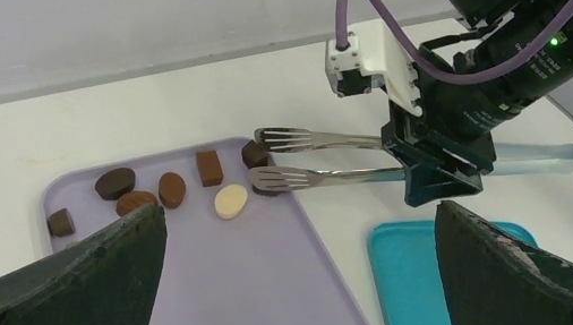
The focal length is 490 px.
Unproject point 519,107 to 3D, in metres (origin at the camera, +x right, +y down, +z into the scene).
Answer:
(0.163, -0.039, 0.334)

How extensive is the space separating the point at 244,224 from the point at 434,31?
48.9 centimetres

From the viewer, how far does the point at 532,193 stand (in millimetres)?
562

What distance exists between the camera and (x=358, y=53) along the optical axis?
333 millimetres

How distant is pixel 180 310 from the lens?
398 millimetres

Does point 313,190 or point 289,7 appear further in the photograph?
point 289,7

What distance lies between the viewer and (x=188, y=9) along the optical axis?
57.8 cm

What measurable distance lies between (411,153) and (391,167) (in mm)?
188

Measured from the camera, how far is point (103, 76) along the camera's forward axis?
22.64 inches

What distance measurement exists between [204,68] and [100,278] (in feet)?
1.707

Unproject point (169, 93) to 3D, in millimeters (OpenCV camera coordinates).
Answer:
(-133, -79, 560)

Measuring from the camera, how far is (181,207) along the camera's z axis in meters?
0.461

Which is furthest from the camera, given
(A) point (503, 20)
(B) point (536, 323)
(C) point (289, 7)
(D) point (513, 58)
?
(C) point (289, 7)

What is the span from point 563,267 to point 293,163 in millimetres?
437

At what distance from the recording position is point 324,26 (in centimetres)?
71.1

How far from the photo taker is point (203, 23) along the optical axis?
602 mm

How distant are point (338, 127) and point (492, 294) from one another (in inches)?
18.83

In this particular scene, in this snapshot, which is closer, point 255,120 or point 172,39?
point 255,120

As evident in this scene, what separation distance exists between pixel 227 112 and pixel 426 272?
0.273 metres

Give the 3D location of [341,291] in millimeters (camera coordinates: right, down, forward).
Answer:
(49, 114, 433)

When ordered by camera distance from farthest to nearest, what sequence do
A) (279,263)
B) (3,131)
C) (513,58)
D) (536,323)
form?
(3,131)
(279,263)
(513,58)
(536,323)

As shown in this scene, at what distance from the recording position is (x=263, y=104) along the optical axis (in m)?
0.577

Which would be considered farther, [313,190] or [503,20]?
[313,190]
